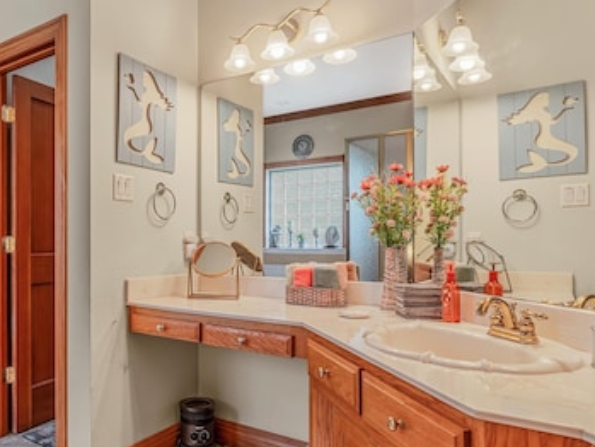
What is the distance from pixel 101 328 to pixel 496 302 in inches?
60.1

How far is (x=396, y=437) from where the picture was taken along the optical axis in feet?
3.82

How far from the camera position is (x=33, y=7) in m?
2.17

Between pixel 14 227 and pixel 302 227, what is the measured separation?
157 cm

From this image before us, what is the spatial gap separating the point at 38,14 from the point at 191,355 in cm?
189

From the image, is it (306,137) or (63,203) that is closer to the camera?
(63,203)

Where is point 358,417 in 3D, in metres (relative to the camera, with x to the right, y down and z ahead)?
(0.16, 0.54, 1.35)

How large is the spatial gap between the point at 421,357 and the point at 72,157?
162 centimetres

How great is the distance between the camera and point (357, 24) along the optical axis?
2.28 meters

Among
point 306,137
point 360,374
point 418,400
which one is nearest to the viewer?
point 418,400

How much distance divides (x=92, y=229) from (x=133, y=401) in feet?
2.80

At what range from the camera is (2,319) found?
7.61 ft

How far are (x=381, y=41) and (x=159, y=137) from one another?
1.10 meters

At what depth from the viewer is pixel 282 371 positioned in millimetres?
2336

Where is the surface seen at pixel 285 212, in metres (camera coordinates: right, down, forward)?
(-0.08, -0.05, 2.44)

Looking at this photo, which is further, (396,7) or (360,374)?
(396,7)

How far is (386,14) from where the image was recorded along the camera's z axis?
2233 mm

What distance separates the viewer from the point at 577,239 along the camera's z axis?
1495 millimetres

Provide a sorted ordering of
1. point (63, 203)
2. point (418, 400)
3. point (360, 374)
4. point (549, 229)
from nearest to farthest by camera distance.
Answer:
1. point (418, 400)
2. point (360, 374)
3. point (549, 229)
4. point (63, 203)

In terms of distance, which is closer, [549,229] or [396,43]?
[549,229]

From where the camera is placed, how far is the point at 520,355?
1.38m

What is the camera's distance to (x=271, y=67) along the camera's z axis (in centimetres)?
245

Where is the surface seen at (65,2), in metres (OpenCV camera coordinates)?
(-1.06, -1.00, 2.05)
